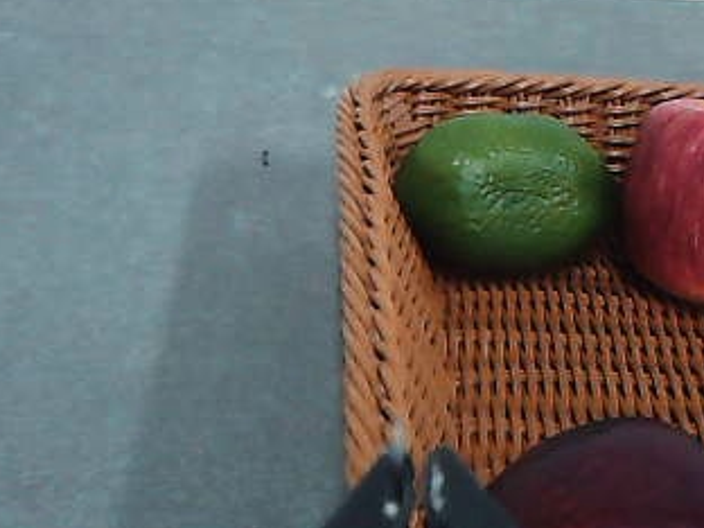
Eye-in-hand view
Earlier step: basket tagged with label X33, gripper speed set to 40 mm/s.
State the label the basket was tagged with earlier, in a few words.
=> Label X33
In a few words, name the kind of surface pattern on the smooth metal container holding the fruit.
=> It's not metal; it's a woven basket.
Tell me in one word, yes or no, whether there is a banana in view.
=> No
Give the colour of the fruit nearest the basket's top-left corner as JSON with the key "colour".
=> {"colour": "green"}
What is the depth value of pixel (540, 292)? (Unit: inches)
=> 14.6
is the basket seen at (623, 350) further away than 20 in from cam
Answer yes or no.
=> no
